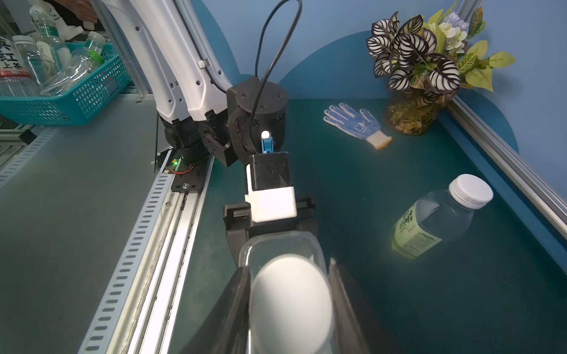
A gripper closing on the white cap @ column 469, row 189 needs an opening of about 1.7 inches.
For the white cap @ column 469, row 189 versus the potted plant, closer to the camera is the white cap.
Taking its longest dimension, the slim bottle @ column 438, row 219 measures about 7.0 inches.
